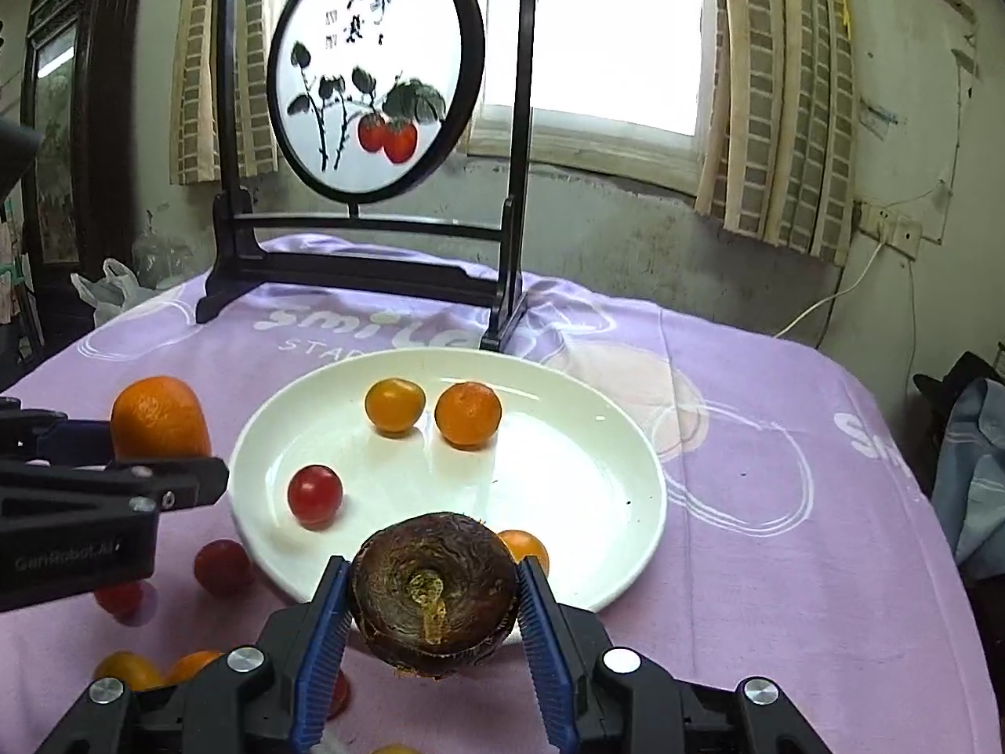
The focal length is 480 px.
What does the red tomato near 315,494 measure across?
0.031 metres
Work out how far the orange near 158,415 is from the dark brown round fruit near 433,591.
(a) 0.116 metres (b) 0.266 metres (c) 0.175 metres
a
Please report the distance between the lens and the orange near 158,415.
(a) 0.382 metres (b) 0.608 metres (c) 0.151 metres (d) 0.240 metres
c
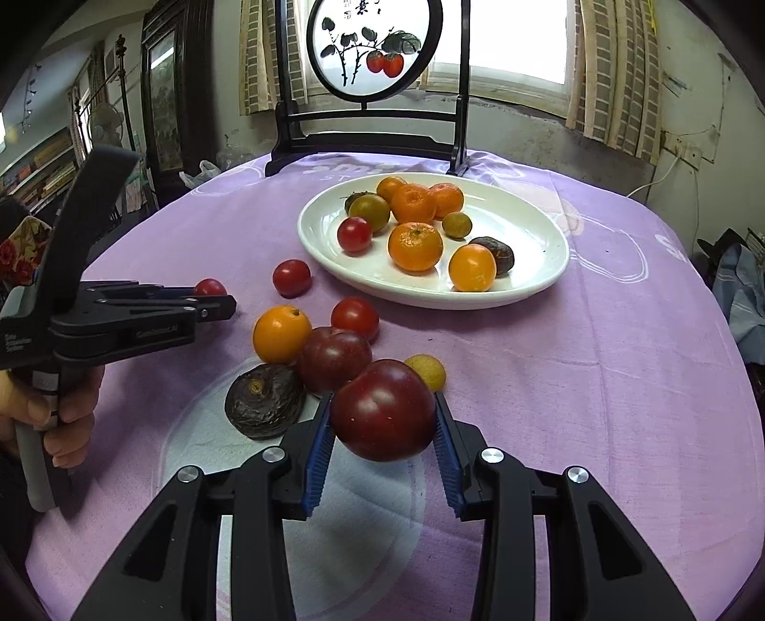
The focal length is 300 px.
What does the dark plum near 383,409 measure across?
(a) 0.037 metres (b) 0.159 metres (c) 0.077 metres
a
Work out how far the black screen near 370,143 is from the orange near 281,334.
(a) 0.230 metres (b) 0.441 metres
b
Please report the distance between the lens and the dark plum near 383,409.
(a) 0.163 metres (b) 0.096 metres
b
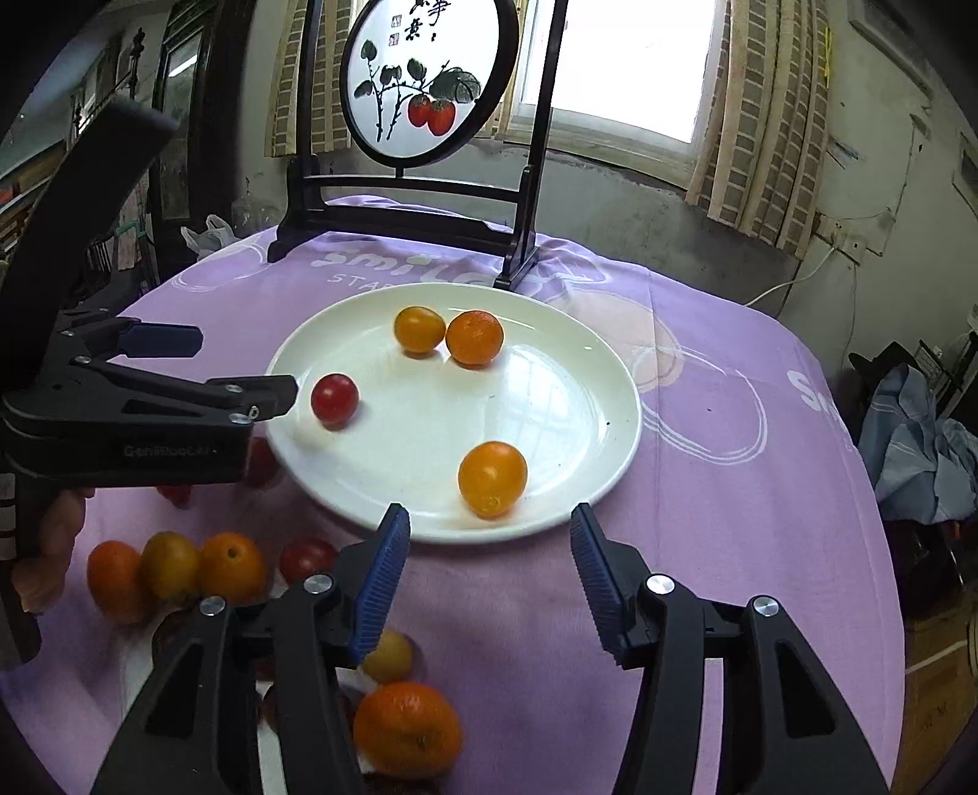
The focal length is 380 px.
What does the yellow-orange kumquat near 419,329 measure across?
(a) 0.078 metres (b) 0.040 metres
b
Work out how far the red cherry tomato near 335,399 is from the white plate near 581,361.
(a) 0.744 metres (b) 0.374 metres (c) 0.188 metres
c
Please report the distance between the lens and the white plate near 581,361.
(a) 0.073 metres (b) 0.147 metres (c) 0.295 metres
c
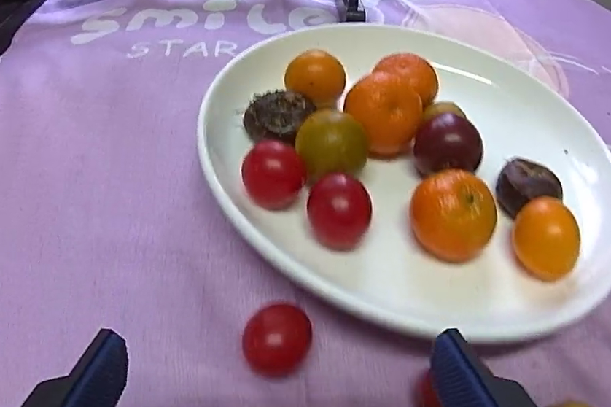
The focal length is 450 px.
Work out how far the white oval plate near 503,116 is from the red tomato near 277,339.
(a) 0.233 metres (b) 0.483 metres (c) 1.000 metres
a
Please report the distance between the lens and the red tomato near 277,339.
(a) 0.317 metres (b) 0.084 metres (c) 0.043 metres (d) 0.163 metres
d
